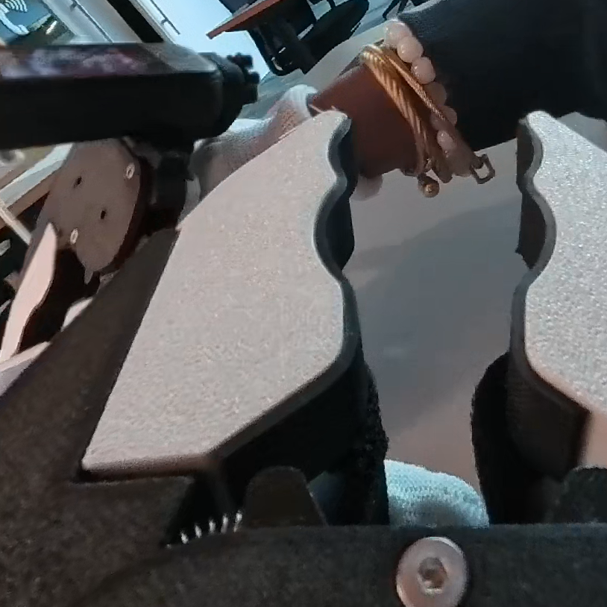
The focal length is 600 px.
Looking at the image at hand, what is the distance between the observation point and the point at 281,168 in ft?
0.353

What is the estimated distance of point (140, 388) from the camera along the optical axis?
0.260 feet

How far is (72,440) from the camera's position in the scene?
0.249ft

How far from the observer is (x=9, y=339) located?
305 mm

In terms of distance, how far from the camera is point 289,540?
0.196 feet

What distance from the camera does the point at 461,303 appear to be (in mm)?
285

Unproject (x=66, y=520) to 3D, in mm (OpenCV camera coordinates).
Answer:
(-21, 19, 70)

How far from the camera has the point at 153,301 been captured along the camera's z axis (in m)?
0.089

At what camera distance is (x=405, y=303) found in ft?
1.040

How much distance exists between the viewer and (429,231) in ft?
1.144
